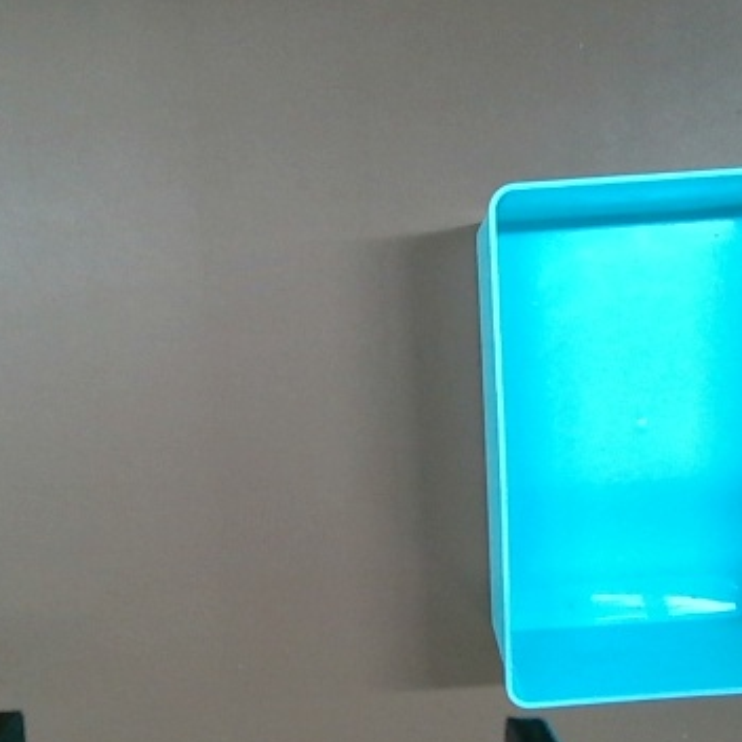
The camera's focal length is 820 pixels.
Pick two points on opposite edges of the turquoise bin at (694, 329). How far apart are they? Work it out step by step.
Actual size ≈ 32.2 cm
Edge pixels: (691, 173), (712, 694)
Size in pixels = √((712 - 691)² + (694 - 173)²) = 521 px
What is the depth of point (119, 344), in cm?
58.2
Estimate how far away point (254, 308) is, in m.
0.577
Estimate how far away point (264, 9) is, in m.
0.548
